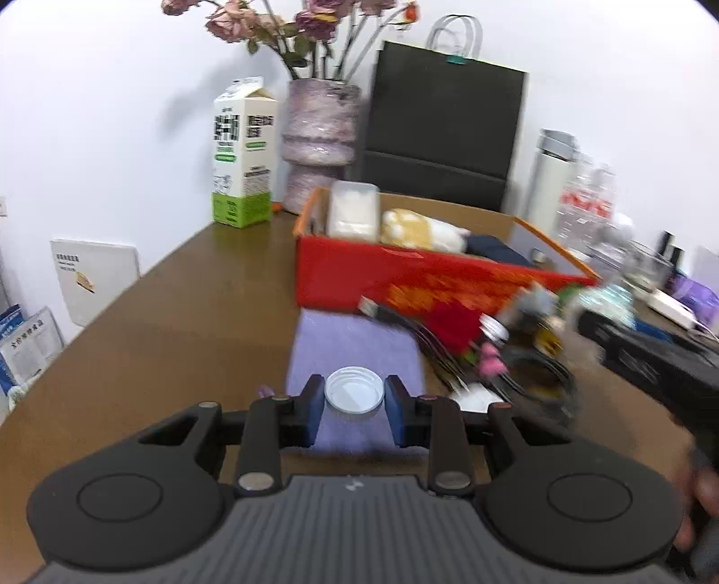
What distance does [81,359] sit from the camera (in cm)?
20.2

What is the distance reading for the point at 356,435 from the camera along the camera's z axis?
7.27 inches

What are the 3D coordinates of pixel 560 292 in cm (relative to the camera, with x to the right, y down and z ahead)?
(21.0, -0.9, 29.9)

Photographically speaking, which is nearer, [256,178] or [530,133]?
[256,178]

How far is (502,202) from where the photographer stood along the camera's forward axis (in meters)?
0.515

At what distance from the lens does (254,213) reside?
1.600 ft

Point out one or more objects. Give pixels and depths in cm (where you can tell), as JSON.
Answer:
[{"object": "yellow-and-white plush toy", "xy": [420, 232], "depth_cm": 39.8}, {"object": "red cardboard box", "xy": [405, 279], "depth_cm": 29.1}, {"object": "brown desk", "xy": [180, 324], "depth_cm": 26.4}, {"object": "dark blue case", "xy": [494, 252], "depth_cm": 41.9}, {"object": "white bottle cap", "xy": [355, 395]}, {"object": "white plastic container", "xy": [353, 209], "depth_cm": 42.4}]

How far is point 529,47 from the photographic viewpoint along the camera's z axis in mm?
452

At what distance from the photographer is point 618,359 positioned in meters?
0.138

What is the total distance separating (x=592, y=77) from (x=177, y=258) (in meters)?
0.839

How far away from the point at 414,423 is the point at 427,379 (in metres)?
0.152

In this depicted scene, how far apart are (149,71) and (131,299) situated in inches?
24.32

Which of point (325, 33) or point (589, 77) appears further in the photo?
point (589, 77)

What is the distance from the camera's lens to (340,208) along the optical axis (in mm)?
423

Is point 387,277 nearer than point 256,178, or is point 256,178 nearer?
point 387,277

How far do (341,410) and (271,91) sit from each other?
636 millimetres

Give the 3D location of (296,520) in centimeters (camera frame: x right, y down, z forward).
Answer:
(-1.0, 3.8, 4.8)

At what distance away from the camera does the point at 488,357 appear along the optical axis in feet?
0.797
